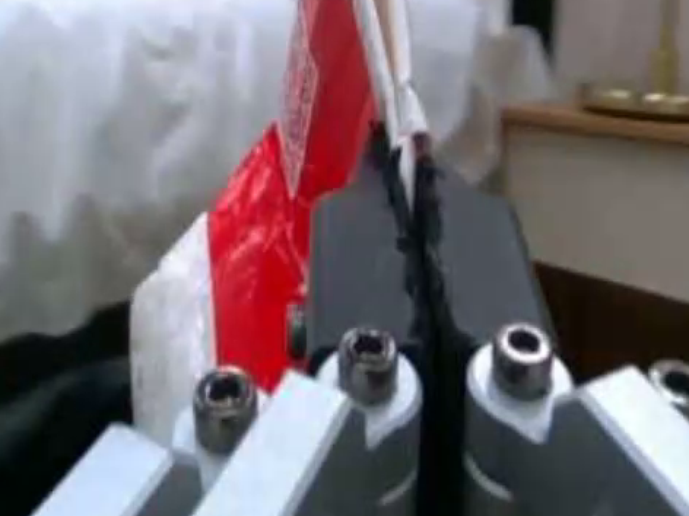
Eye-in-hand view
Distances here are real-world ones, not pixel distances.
Euclidean the point at (478, 432)–the point at (600, 239) = 92.1 cm
the point at (139, 35) z-depth = 66.8 cm
the point at (27, 331) range from camera = 60.1 cm
the point at (600, 239) camera depth = 95.6 cm
the point at (643, 38) to the point at (682, 126) dist = 41.8 cm
